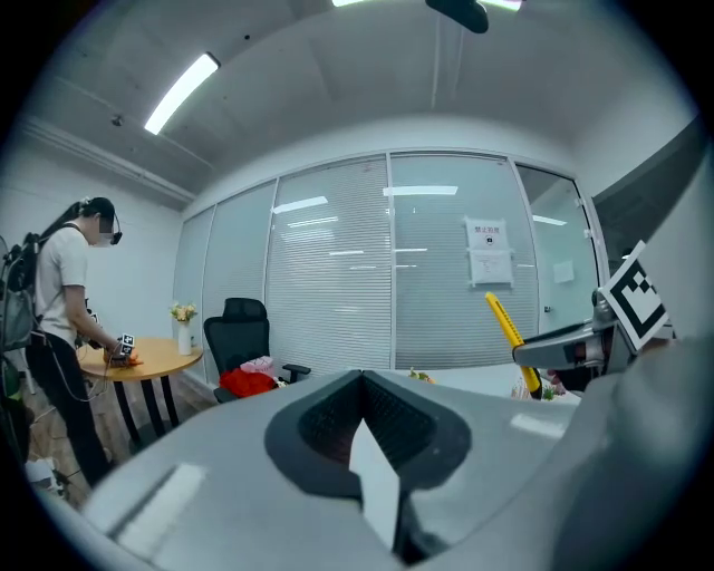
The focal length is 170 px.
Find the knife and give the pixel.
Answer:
(510, 331)

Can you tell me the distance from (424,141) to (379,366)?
184.6 cm

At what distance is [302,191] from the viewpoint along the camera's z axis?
4.417 feet

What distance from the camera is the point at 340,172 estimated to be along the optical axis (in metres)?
1.28

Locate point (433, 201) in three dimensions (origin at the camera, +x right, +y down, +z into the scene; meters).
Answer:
(0.540, -0.629, 1.090)

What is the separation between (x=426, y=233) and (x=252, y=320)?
1.40 m

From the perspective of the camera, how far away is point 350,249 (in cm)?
118.9

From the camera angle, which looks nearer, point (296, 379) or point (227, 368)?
point (227, 368)

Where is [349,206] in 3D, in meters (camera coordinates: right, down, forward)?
(-0.072, -0.623, 1.223)

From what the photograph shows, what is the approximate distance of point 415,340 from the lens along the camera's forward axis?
41.32 inches

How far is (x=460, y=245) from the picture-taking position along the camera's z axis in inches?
40.52

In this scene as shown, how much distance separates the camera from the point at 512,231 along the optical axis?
941 millimetres

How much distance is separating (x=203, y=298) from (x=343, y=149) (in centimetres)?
219.3

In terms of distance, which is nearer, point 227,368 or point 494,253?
point 227,368

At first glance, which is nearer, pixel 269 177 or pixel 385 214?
pixel 385 214

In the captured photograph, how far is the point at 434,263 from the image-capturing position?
106.1 cm

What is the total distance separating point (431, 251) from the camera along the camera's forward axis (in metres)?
1.07

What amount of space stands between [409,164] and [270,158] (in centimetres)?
151.7
